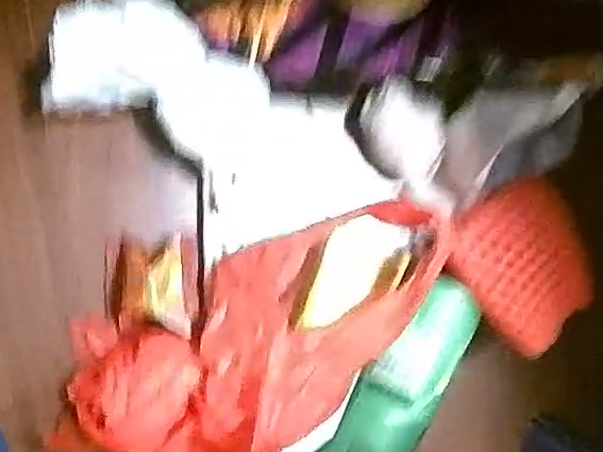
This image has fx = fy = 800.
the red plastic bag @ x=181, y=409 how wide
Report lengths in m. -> 0.097 m
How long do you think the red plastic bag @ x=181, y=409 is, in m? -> 0.228 m
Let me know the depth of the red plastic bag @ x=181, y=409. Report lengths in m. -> 0.378 m
